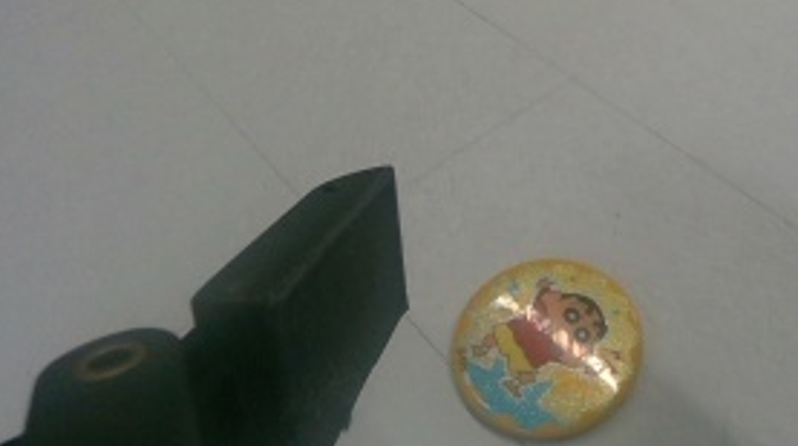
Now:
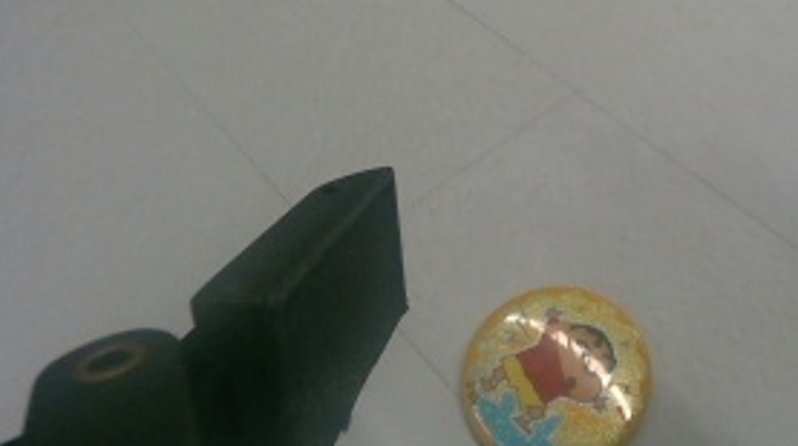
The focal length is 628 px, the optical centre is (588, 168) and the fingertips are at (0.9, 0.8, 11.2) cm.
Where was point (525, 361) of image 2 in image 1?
[516, 328]
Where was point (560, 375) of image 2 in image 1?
[550, 342]
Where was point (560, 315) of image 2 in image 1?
[551, 285]
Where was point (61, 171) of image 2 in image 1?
[68, 153]
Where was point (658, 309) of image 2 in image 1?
[650, 281]
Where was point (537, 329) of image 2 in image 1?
[528, 298]
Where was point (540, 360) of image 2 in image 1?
[530, 328]
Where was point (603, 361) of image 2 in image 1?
[594, 328]
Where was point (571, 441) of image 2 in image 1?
[560, 405]
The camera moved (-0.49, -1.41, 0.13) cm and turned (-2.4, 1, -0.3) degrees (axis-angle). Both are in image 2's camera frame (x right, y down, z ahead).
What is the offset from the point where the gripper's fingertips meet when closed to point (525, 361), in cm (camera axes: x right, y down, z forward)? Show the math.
In image 1: (516, 328)
Lens distortion: small
With the camera's turn undone = (516, 328) rotated by (2.4, -1, 0.3) degrees = (505, 300)
Shift in y = 300 − 361 = -61 px
Pixels from centre = 300 − 168 = 132 px
Depth = (focal length × move down − pixels from centre × move ahead) ÷ shift = (628 × (-1.41) − 132 × 0.13) ÷ (-61) = (-885.48 − 17.16) ÷ (-61) = -902.64 ÷ (-61) = 14.8 cm
Right of the camera = (x − centre x) × depth ÷ focal length = (525 − 588) × 14.8 ÷ 628 = -1.5 cm
Down from the camera = (y − centre y) × depth ÷ focal length = (361 − 168) × 14.8 ÷ 628 = 4.5 cm
Offset = (right, down, depth) − fingertips = (-1.5, 4.5, 14.8) − (0.9, 0.8, 11.2) = (-2.4, 3.7, 3.6) cm
Between the fingers? no
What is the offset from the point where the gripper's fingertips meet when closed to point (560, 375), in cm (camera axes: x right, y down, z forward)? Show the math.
In image 1: (550, 342)
Lens distortion: small
With the camera's turn undone = (550, 342) rotated by (2.4, -1, 0.3) degrees = (539, 314)
Shift in y = 314 − 375 = -61 px
Pixels from centre = 314 − 168 = 146 px
Depth = (focal length × move down − pixels from centre × move ahead) ÷ shift = (628 × (-1.41) − 146 × 0.13) ÷ (-61) = (-885.48 − 18.98) ÷ (-61) = -904.46 ÷ (-61) = 14.8 cm
Right of the camera = (x − centre x) × depth ÷ focal length = (560 − 588) × 14.8 ÷ 628 = -0.7 cm
Down from the camera = (y − centre y) × depth ÷ focal length = (375 − 168) × 14.8 ÷ 628 = 4.9 cm
Offset = (right, down, depth) − fingertips = (-0.7, 4.9, 14.8) − (0.9, 0.8, 11.2) = (-1.6, 4.1, 3.6) cm
Between the fingers? no
